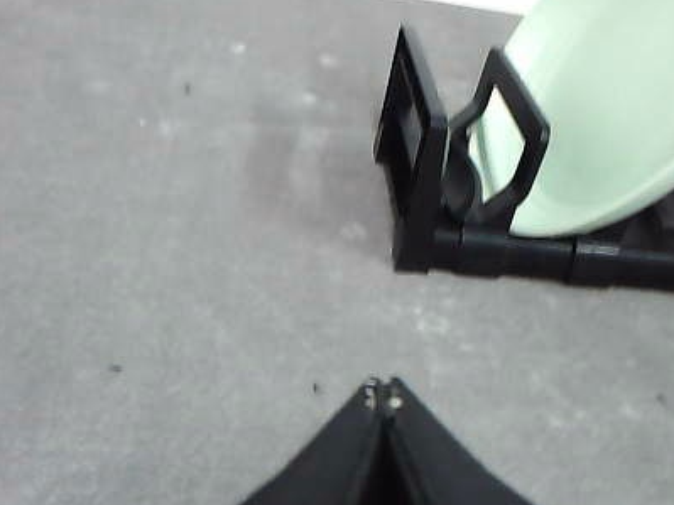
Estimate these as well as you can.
(1) Give me the side offset to the black slotted plastic rack seen at 573,250, measured from the fingertips. In millimetres, please. Count left as positive.
Solution: -93
(2) The pale mint-green round plate seen at 657,53 sideways from the fingers: how far in millimetres? Count left as positive.
Solution: -134
(3) In the camera's picture, would you move the gripper up or down to point at the pale mint-green round plate seen at 657,53?
Solution: up
(4) how far ahead along the gripper direction is the pale mint-green round plate seen at 657,53
In millimetres, please.
Solution: 268
(5) Tell me the along-axis distance from the gripper's tips to the black slotted plastic rack seen at 573,250. In millimetres, please.
Solution: 234
